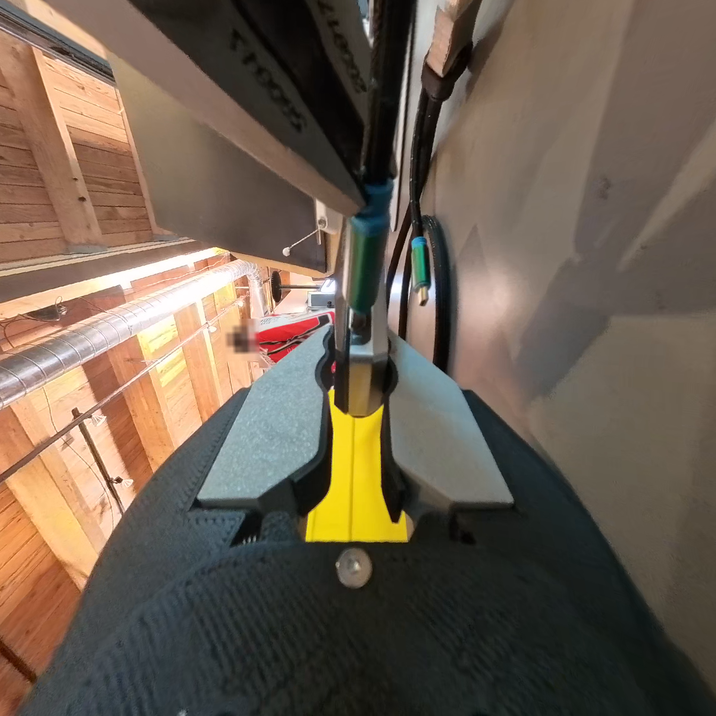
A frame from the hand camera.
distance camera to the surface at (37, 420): 212.5 cm
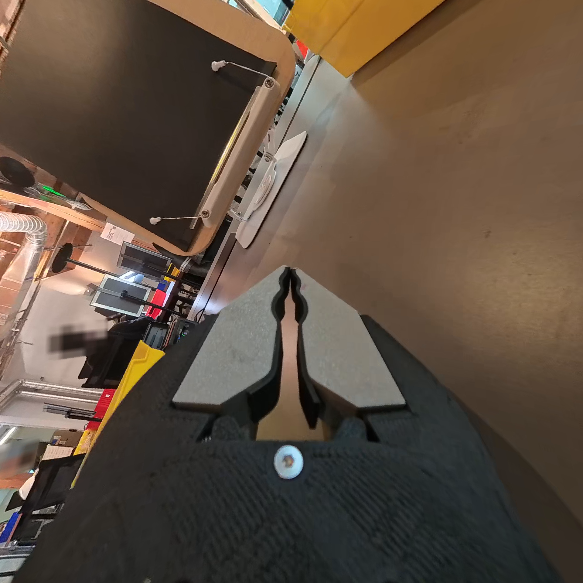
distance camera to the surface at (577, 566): 6.2 cm
